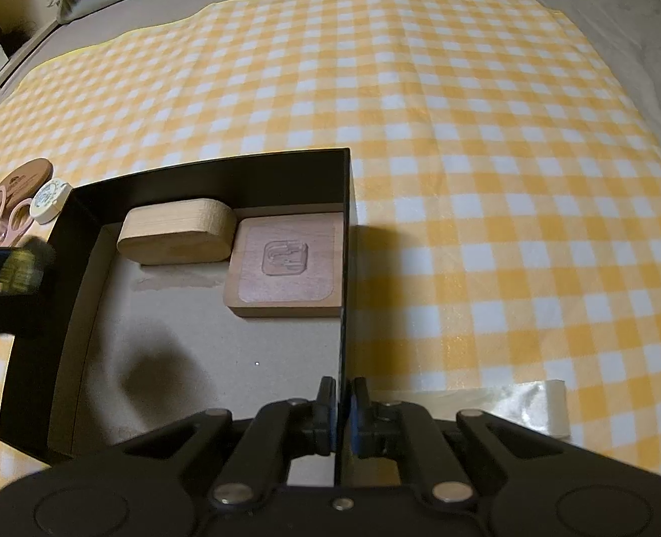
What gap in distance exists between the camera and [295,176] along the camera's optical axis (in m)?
0.208

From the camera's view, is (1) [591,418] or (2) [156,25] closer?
(1) [591,418]

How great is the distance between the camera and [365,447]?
0.091 meters

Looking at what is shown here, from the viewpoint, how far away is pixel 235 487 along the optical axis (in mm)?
52

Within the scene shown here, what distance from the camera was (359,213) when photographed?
24.7 centimetres

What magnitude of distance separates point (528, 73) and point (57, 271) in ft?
1.469

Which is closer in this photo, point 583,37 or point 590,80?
point 590,80

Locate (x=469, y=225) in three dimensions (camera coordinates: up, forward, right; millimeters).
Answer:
(29, 231, 90)

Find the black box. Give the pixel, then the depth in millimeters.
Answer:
[83,265], 226 millimeters

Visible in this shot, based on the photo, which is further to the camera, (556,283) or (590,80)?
(590,80)

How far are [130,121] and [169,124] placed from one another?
0.074 meters

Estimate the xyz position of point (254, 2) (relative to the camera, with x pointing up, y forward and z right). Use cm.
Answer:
(41.1, 46.1, -12.0)

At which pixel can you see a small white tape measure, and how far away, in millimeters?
(51, 199), 299 millimeters

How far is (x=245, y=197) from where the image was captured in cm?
22.5

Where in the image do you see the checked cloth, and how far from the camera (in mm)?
[489, 196], 240 mm

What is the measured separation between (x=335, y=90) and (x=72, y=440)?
358 mm

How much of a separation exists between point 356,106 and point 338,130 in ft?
0.115

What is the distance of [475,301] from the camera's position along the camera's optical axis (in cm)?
20.6

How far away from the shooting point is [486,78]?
31.0cm

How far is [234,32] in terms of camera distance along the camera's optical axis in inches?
16.55
